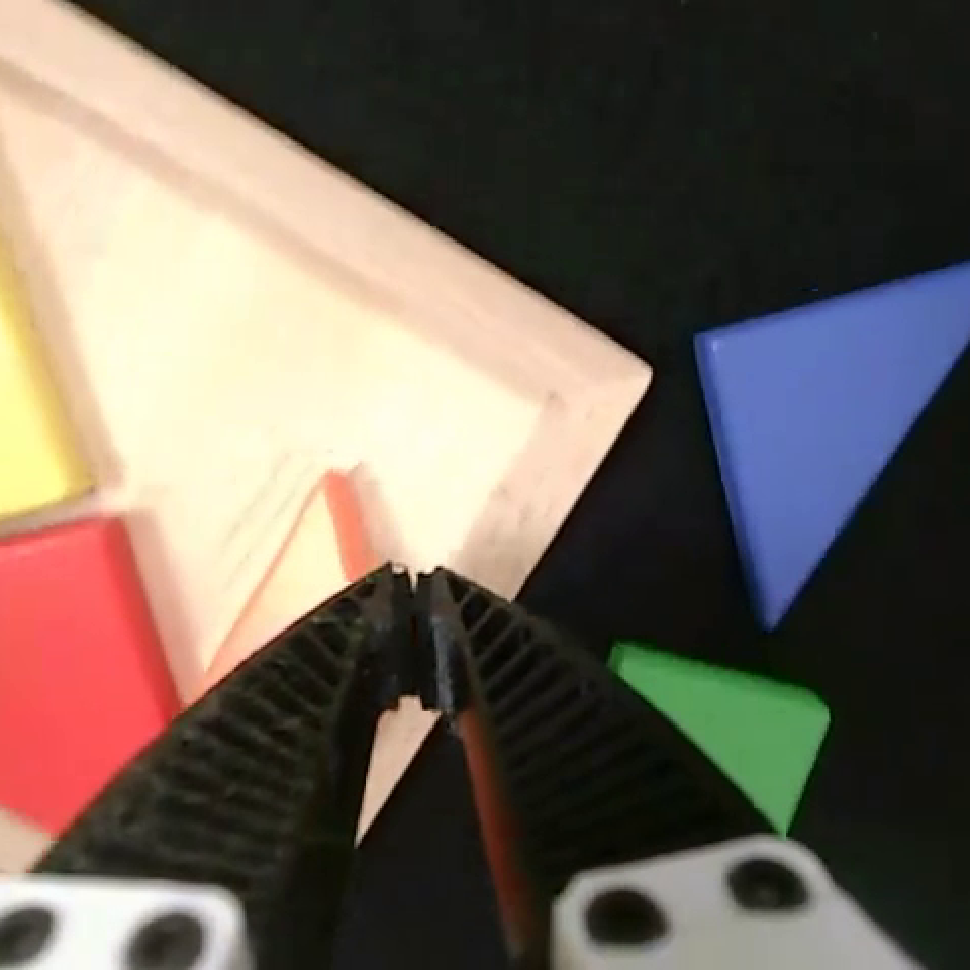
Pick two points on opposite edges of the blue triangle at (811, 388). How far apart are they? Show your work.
True size ≈ 3.4 cm
Opposite edges: (723, 328), (898, 448)
Apparent size = √((898 - 723)² + (448 - 328)²) = 212 px
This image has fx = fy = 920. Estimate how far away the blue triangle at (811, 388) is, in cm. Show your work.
Depth = focal length × true size / apparent size = 920 × 3.4 / 212 = 14.8 cm
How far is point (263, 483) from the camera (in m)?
0.141
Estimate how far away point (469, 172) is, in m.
0.136
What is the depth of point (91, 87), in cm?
12.7
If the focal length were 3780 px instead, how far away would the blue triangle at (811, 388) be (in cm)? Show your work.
Depth = focal length × true size / apparent size = 3780 × 3.4 / 212 = 60.6 cm
